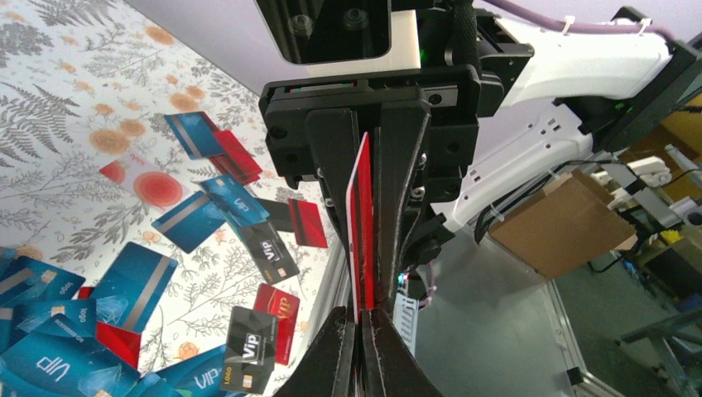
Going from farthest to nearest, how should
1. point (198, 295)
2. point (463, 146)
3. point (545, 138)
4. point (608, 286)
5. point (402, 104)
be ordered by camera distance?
point (608, 286), point (545, 138), point (198, 295), point (463, 146), point (402, 104)

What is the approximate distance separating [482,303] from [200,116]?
1.974ft

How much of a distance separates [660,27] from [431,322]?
18.09 inches

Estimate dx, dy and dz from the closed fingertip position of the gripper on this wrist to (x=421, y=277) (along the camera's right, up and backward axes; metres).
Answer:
(0.118, -0.105, -0.527)

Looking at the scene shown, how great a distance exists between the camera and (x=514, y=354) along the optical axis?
25.41 inches

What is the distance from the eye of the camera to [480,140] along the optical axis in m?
0.74

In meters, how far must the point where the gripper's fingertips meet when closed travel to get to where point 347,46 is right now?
0.10

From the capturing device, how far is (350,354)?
2.83 inches

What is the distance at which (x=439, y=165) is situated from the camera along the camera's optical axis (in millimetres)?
180

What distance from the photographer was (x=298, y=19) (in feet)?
0.39

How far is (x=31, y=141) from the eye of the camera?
376mm

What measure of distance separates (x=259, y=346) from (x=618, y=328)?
3.63 meters

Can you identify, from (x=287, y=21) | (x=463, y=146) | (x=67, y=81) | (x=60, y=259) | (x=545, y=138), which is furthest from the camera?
(x=67, y=81)

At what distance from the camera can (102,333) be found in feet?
1.00

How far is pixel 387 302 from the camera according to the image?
0.12m

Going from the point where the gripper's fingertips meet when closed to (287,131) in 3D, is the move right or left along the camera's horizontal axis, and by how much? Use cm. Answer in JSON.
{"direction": "left", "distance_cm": 3.1}

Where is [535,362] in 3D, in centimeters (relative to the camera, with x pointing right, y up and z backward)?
(34.3, -31.0, -66.6)

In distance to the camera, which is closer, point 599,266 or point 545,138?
point 545,138

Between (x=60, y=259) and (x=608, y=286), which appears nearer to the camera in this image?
(x=60, y=259)

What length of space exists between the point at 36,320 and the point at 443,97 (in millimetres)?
352

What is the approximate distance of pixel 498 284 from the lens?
2.525ft

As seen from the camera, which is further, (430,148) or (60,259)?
(60,259)

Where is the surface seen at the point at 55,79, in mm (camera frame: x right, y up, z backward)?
(-370, 146, -440)

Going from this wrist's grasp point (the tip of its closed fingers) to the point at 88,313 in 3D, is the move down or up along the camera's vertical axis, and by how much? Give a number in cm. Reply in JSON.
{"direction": "down", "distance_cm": 6.7}

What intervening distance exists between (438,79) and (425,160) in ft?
0.12

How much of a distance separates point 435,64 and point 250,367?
13.01 inches

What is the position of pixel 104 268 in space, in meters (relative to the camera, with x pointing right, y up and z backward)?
(-0.238, -0.068, -0.341)
